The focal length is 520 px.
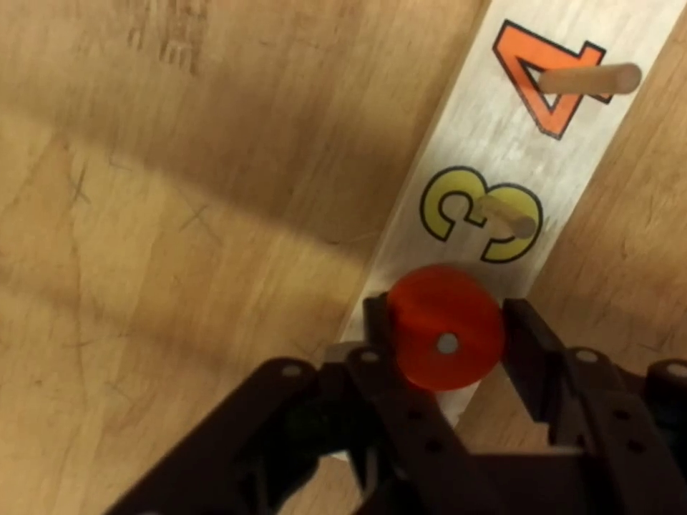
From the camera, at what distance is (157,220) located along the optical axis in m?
0.178

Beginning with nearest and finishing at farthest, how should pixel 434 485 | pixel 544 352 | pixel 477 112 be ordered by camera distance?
1. pixel 434 485
2. pixel 544 352
3. pixel 477 112

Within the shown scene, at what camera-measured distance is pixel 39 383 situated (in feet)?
0.641

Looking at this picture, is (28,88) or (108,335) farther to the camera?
(108,335)

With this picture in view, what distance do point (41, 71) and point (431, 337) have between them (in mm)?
144

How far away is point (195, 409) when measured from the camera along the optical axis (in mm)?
201

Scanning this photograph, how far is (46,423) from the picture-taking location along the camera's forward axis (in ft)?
0.658

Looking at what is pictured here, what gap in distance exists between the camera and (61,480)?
20.9 centimetres

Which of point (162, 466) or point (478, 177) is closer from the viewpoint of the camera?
point (162, 466)

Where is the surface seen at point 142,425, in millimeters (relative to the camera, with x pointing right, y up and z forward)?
(-77, -64, 202)

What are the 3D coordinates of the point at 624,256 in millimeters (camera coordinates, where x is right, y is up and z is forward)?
(101, 0, 188)

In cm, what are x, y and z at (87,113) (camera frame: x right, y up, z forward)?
(-8.1, 4.6, 16.7)

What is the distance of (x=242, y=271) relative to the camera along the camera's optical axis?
18.5 centimetres

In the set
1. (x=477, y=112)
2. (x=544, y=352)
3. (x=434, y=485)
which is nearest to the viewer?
(x=434, y=485)

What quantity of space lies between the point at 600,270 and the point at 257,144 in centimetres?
12.9

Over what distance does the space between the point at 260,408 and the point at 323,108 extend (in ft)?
0.333

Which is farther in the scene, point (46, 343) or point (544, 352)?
point (46, 343)

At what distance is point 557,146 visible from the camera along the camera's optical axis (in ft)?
0.537

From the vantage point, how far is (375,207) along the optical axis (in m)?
0.179

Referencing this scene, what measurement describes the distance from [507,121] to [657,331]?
0.104m

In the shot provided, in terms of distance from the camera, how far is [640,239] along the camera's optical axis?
0.610 ft

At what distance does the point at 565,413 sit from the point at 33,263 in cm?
17.2

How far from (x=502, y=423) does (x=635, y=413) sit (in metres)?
0.119
